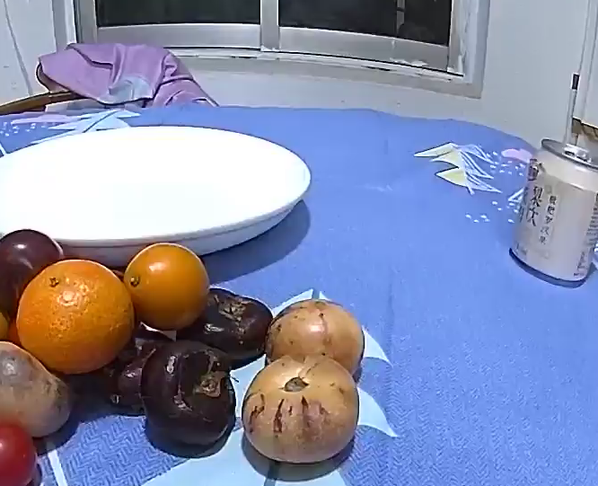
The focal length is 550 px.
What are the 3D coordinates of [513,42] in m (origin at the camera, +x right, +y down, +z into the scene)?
(0.615, -0.577, 1.400)

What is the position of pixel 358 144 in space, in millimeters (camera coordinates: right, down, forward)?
(68, -110, 604)

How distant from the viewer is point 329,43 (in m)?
1.536

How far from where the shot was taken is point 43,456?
187 millimetres

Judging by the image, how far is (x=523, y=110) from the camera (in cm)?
147.6

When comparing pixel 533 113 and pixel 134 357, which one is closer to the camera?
pixel 134 357

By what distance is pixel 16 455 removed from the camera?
0.165m

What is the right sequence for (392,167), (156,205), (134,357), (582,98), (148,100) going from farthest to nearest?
(582,98), (148,100), (392,167), (156,205), (134,357)

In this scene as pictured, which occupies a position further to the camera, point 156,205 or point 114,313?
point 156,205

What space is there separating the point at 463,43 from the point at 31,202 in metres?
1.428

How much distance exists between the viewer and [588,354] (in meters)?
0.299

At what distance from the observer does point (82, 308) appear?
0.193m

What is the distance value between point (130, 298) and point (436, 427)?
14.2cm

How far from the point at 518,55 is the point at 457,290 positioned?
1325mm

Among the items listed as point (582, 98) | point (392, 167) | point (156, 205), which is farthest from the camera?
point (582, 98)

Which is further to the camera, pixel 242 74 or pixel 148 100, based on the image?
pixel 242 74

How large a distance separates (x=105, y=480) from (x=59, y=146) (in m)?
0.357

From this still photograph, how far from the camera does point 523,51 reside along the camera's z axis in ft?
4.616

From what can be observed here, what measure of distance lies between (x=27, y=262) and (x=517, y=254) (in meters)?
0.330

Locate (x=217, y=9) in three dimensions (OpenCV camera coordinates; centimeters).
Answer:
(-19.7, -70.0, 153.3)

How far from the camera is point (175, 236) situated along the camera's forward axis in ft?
0.937

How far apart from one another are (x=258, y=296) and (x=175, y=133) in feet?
0.807

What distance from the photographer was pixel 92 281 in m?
0.201
